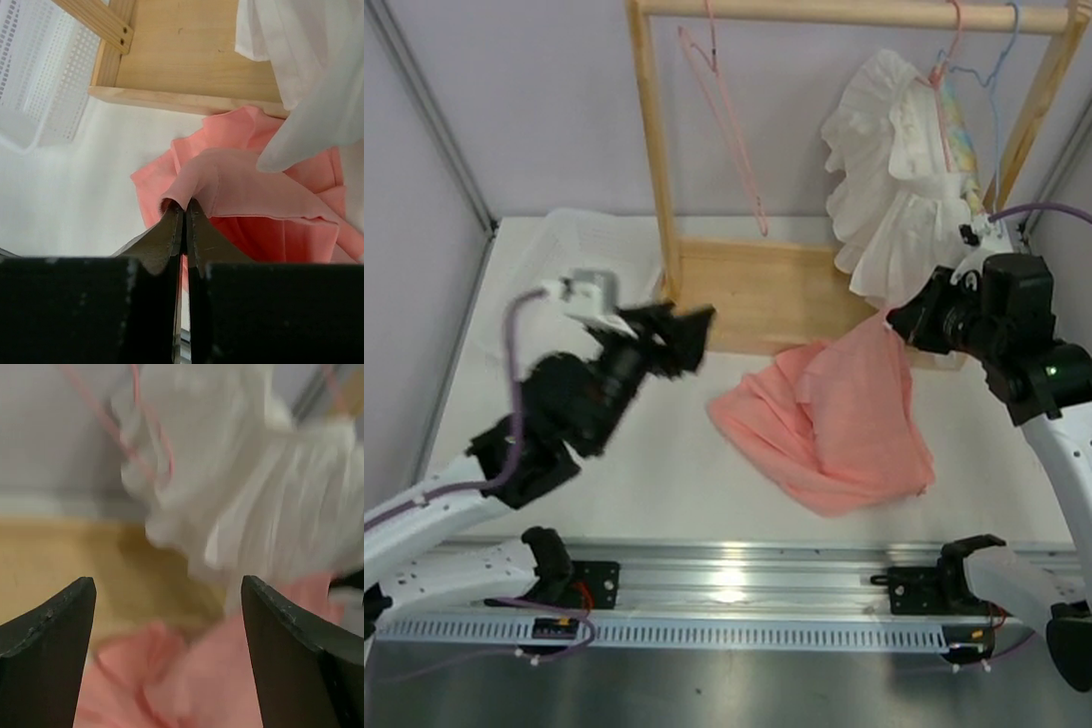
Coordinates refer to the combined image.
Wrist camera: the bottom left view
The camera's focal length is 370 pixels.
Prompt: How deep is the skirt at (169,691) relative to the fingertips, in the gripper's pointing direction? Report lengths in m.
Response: Roughly 0.065 metres

